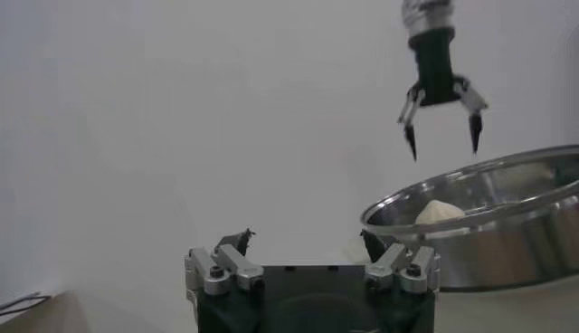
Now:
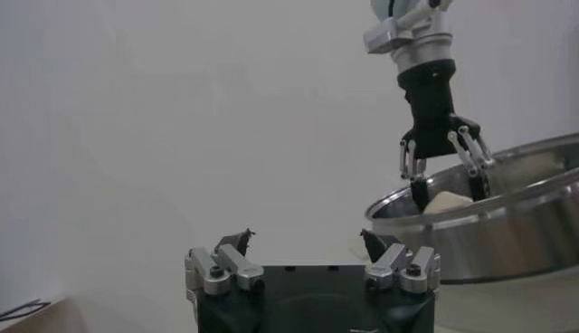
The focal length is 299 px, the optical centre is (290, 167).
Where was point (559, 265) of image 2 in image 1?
[545, 278]
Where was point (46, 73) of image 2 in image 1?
[45, 68]
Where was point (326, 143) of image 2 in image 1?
[324, 143]
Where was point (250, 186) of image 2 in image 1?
[248, 185]
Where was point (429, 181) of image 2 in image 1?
[422, 185]
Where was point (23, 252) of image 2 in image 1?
[22, 247]
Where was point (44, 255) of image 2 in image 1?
[44, 250]
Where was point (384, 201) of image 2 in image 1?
[378, 205]
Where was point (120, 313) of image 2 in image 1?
[119, 307]
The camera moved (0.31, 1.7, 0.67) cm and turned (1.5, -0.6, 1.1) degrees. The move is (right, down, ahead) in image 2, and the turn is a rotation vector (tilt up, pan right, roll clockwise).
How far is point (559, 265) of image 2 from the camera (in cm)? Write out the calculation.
In image 1: (545, 278)
Lens distortion: small
Without the rotation = (545, 278) rotated by (-1.5, 0.6, -1.1) degrees = (555, 283)
Disparity in y = 283 - 265 = 18 px
Pixels from centre = 283 - 167 = 116 px
Depth = (focal length * move down - pixels from centre * move ahead) / disparity = (299 * 1.7 - 116 * 0.67) / 18 = (508.3 - 77.72) / 18 = 430.58 / 18 = 23.9 cm
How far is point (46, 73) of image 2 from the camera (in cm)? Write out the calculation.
In image 1: (45, 68)
Lens distortion: small
Without the rotation = (45, 68) rotated by (-1.5, 0.6, -1.1) degrees = (50, 82)
Disparity in y = 82 - 73 = 9 px, too small to triangulate
Depth ≈ 62.2 cm
